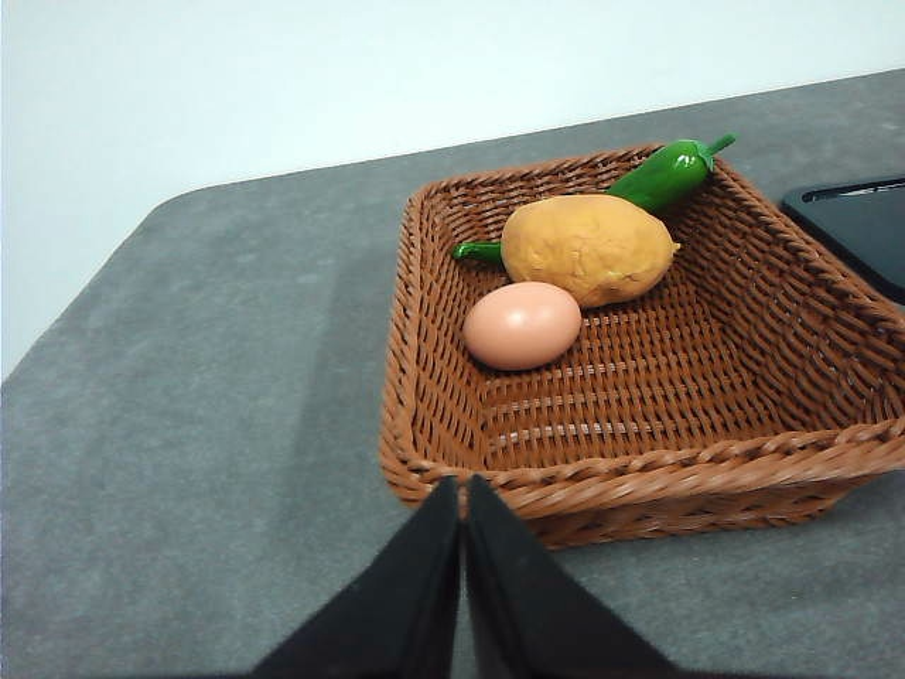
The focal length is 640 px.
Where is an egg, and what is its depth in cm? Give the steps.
Location: (522, 326)
Edges: (463, 338), (580, 315)
Size in pixels = √((580 − 463)² + (338 − 315)²) = 119 px
Physical size ≈ 5.9 cm
Distance from the camera = focal length × physical size / size in pixels = 640 × 5.9 / 119 = 31.7 cm
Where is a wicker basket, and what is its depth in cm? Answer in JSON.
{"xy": [791, 354], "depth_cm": 27.8}
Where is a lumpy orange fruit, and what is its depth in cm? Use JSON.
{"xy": [588, 248], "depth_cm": 33.4}
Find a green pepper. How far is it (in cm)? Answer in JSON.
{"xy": [666, 173], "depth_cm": 38.0}
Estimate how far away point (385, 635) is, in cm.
7.3
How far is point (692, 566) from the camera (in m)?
0.235
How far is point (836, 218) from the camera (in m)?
0.430
